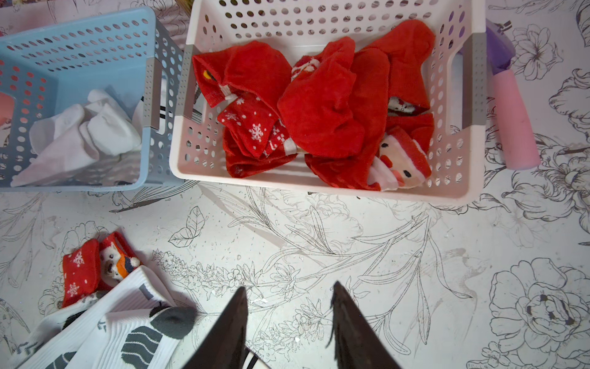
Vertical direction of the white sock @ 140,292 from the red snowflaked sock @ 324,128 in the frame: down
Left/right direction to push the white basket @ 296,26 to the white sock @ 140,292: left.
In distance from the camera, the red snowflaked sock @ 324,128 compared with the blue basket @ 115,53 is closer.
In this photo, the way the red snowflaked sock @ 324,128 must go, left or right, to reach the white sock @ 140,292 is left.
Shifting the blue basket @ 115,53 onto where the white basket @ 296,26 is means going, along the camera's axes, 28cm right, 0cm up and 6cm back.
